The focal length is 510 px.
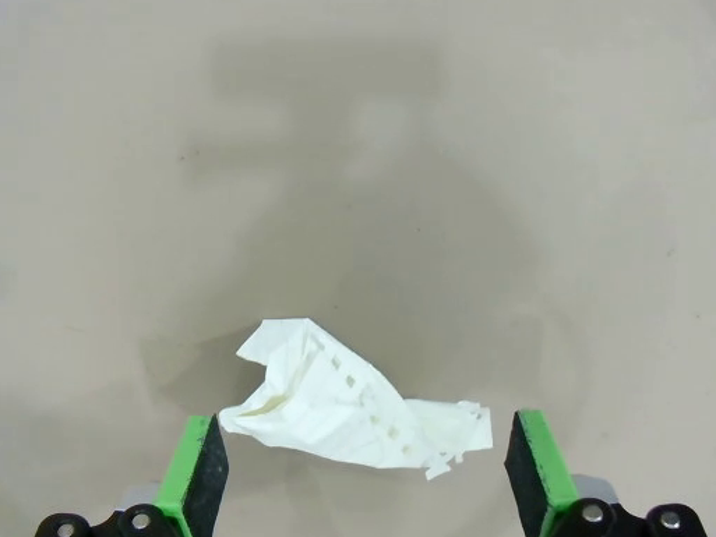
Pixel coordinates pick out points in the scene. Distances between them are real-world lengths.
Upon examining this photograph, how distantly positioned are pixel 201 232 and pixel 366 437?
9.0 cm

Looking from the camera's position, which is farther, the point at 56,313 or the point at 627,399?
the point at 627,399

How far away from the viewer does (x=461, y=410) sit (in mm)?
166

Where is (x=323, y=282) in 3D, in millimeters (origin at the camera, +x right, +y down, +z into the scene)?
(-12, 5, 180)

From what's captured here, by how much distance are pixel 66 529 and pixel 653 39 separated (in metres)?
0.247

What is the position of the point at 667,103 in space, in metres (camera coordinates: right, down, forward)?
(0.126, -0.069, 0.173)

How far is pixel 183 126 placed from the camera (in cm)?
16.4

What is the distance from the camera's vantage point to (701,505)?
22.4 centimetres

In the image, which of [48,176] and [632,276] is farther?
[632,276]

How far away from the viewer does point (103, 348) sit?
0.179 m

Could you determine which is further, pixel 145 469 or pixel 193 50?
pixel 145 469

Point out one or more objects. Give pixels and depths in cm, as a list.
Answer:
- paper [346,410]: 15.8 cm

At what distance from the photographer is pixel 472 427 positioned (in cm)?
16.3

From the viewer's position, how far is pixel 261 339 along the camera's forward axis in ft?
0.572

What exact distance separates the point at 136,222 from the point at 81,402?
3.19 inches

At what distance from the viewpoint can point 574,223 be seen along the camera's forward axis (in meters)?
0.181

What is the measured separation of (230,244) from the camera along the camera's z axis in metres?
0.174

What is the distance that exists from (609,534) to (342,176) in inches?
5.32
